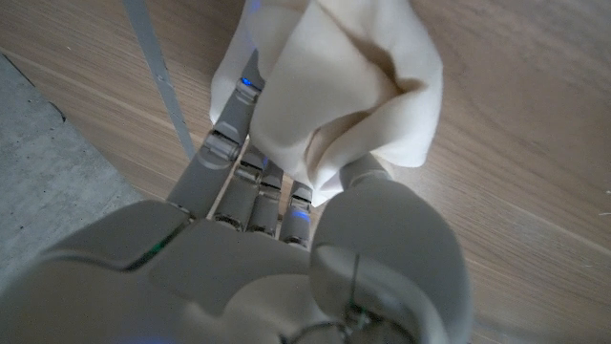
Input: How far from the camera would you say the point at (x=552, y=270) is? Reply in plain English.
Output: Somewhere near 23.1 centimeters.
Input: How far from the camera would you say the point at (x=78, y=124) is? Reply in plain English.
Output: Somewhere near 34.0 centimeters.
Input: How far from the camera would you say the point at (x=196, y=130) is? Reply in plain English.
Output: Somewhere near 24.1 centimeters.
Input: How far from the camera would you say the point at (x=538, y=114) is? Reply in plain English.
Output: Somewhere near 11.7 centimeters.
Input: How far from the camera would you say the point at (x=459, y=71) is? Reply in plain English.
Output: Somewhere near 11.3 centimeters.
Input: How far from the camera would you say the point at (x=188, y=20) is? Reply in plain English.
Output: Somewhere near 14.0 centimeters.
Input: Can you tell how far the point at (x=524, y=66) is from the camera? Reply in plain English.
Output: Around 10.2 centimeters.
